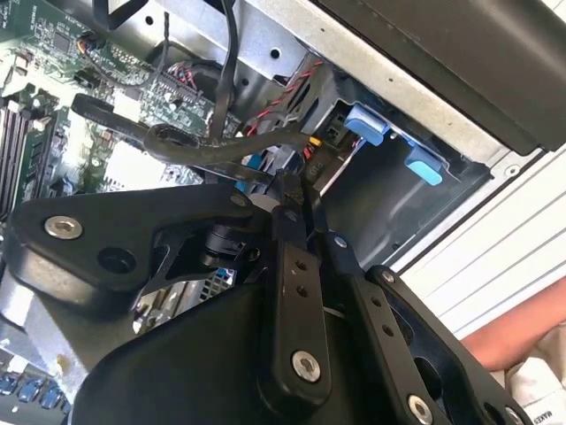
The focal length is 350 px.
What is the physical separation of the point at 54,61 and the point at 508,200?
41.4 cm

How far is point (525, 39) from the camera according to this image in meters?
0.108

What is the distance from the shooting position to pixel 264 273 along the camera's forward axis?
0.314 feet

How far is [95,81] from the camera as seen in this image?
273 millimetres

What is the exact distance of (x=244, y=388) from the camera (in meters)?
0.063

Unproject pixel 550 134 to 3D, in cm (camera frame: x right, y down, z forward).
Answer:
(9.4, -2.7, 12.2)

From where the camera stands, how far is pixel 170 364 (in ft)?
0.199

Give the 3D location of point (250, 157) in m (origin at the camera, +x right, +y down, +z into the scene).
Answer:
(-0.021, -0.036, 0.230)

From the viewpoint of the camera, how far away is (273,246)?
99mm

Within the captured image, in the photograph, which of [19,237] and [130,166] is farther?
[130,166]

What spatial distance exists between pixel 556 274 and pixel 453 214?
34.1 cm

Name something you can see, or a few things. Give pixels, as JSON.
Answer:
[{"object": "thin black cable", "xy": [190, 147]}]

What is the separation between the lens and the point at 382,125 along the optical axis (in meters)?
0.140

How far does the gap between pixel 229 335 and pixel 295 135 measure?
9.4 centimetres

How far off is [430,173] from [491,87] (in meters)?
0.040

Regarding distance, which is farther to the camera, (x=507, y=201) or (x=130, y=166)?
(x=507, y=201)

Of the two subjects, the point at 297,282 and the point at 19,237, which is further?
the point at 297,282

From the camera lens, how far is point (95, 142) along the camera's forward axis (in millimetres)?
304
